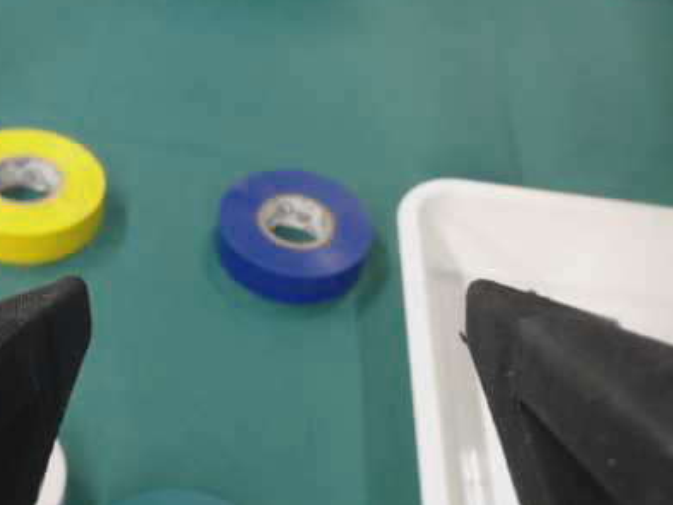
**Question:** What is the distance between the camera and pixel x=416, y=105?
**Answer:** 635 mm.

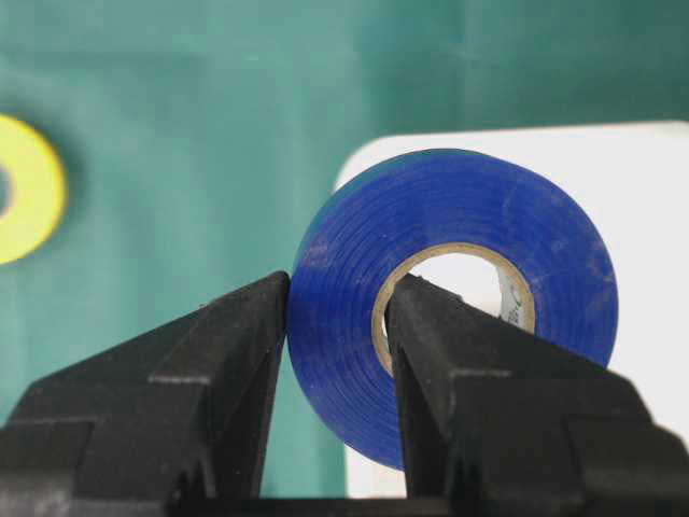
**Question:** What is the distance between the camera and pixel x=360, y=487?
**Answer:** 388 mm.

